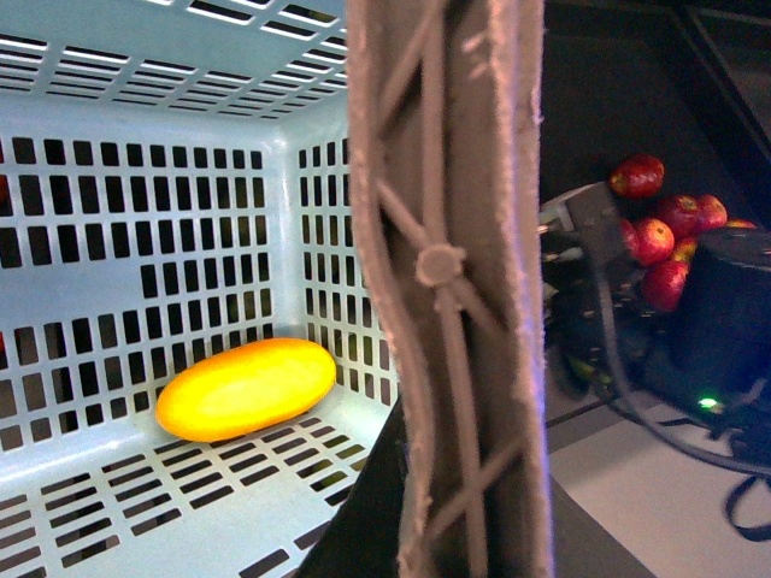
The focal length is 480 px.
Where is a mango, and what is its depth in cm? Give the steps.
Position in the image: (247, 388)
Opposite edges: (157, 419), (334, 360)
Span in the image = sqrt((334 - 157)^2 + (419 - 360)^2) = 187 px
Real span ≈ 11.5 cm
Depth = focal length * real span / span in the image = 480 * 11.5 / 187 = 29.5 cm
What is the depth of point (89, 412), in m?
0.29
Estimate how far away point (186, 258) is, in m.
0.30
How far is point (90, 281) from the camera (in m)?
0.28
